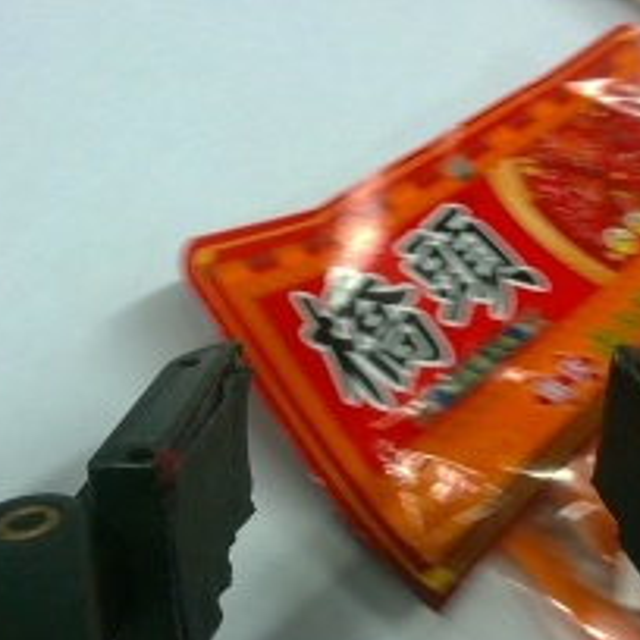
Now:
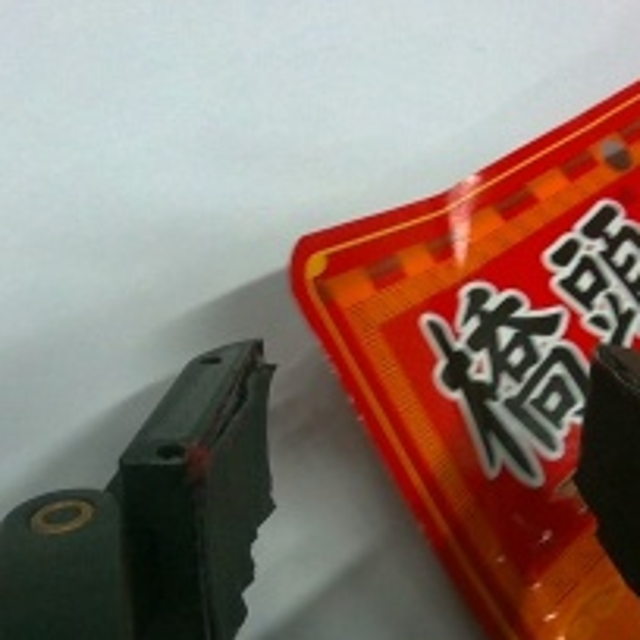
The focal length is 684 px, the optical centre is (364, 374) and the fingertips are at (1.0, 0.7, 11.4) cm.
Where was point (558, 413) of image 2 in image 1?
[405, 358]
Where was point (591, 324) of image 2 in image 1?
[433, 294]
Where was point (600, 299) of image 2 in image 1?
[441, 276]
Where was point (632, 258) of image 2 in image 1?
[471, 245]
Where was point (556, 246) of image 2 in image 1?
[407, 239]
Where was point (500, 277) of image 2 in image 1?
[360, 264]
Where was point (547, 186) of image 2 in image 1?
[401, 196]
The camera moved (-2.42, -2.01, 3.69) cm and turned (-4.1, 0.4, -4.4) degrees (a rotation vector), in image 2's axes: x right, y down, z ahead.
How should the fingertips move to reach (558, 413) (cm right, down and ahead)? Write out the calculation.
Match in image 1: (405, 358)
Lens distortion: small
With the camera's turn undone = (405, 358) rotated by (4.1, -0.4, 4.4) degrees = (403, 312)
Parallax in x = 403 - 558 = -155 px
Pixels from centre = 403 - 364 = 39 px
Depth = (focal length · move right - pixels from centre · move ahead) / parallax = (684 · (-2.42) - 39 · 3.69) / (-155) = (-1655.28 - 143.91) / (-155) = -1799.19 / (-155) = 11.6 cm
Right of the camera = (x - centre x) · depth / focal length = (558 - 364) · 11.6 / 684 = 3.3 cm
Down from the camera = (y - centre y) · depth / focal length = (413 - 374) · 11.6 / 684 = 0.7 cm
Offset = (right, down, depth) - fingertips = (3.3, 0.7, 11.6) - (1.0, 0.7, 11.4) = (2.3, 0.0, 0.2) cm
Between the fingers? maybe
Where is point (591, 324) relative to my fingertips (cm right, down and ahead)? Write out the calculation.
Match in image 1: (433, 294)
Lens distortion: small
With the camera's turn undone = (433, 294) rotated by (4.1, -0.4, 4.4) degrees = (437, 249)
Parallax in x = 437 - 591 = -154 px
Pixels from centre = 437 - 364 = 73 px
Depth = (focal length · move right - pixels from centre · move ahead) / parallax = (684 · (-2.42) - 73 · 3.69) / (-154) = (-1655.28 - 269.37) / (-154) = -1924.65 / (-154) = 12.5 cm
Right of the camera = (x - centre x) · depth / focal length = (591 - 364) · 12.5 / 684 = 4.1 cm
Down from the camera = (y - centre y) · depth / focal length = (324 - 374) · 12.5 / 684 = -0.9 cm
Offset = (right, down, depth) - fingertips = (4.1, -0.9, 12.5) - (1.0, 0.7, 11.4) = (3.1, -1.6, 1.1) cm
Between the fingers? no
